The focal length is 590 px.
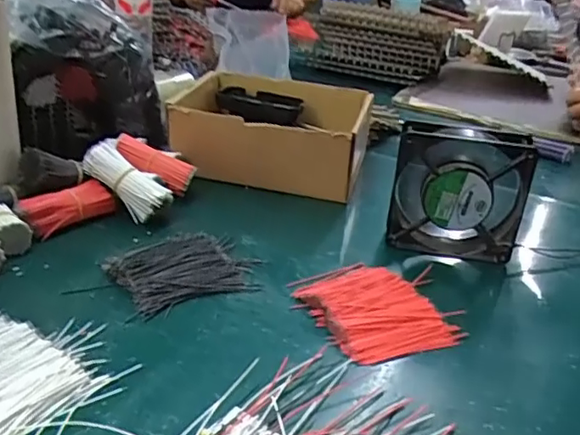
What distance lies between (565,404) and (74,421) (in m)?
0.319

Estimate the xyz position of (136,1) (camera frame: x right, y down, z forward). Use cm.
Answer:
(-29.1, -41.0, 111.5)

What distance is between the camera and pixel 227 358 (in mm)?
423

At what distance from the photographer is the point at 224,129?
66.8cm

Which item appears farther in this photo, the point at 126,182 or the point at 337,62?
the point at 337,62

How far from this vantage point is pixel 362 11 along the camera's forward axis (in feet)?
4.435

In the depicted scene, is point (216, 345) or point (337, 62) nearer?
point (216, 345)

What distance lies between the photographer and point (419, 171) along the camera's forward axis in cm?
56.8

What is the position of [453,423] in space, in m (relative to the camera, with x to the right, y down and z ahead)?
(0.103, 0.131, 0.374)

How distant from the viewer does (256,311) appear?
47.7 cm

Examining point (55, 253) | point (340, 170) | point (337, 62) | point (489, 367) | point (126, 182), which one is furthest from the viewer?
point (337, 62)

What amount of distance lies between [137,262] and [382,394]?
0.232 metres

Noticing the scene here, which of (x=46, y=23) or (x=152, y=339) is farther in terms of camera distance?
(x=46, y=23)

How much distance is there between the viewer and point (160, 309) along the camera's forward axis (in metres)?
0.462

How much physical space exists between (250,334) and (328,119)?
42.3 cm

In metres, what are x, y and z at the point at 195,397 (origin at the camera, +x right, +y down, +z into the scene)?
(-0.061, 0.117, 0.383)

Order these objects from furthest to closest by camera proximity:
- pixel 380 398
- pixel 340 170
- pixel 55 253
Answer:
pixel 340 170 → pixel 55 253 → pixel 380 398

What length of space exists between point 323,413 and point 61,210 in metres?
0.331

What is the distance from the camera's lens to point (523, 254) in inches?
22.41

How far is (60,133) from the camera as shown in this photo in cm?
71.5

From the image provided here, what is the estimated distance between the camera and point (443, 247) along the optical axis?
58.7cm

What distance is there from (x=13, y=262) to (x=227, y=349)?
221 millimetres

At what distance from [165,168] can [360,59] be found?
850mm
